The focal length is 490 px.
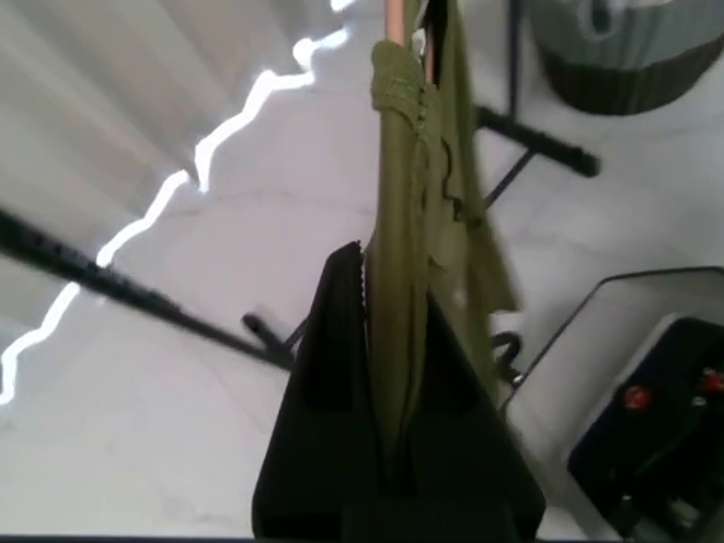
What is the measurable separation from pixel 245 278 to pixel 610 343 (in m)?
0.807

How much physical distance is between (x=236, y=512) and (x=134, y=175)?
33.95 inches

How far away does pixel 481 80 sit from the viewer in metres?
1.205

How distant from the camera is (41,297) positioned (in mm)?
1229

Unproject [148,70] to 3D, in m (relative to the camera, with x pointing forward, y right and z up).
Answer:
(1.106, -0.501, 0.474)

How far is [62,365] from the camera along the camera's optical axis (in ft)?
4.093

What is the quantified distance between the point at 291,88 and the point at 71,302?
0.871 metres

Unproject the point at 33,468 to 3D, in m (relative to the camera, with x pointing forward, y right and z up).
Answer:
(1.160, -0.829, -0.499)

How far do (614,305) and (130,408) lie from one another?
105.9 cm

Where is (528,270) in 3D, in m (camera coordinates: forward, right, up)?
(1.024, 0.336, 0.002)

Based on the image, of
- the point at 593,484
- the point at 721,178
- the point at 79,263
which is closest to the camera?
the point at 79,263

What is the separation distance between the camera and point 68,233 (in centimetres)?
118.7

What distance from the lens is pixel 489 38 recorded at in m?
1.245

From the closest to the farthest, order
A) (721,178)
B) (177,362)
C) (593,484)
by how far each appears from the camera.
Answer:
(593,484), (721,178), (177,362)

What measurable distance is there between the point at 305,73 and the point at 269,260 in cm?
56.0

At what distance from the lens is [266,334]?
110.7cm

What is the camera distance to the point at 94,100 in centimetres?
105.0

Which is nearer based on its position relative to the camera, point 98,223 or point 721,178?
point 721,178

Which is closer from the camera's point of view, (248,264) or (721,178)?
(721,178)

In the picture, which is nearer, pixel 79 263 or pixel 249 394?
pixel 79 263

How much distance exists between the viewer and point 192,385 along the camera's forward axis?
113.0 cm

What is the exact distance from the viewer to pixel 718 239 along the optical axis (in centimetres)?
94.1

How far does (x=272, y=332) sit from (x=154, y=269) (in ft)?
1.345
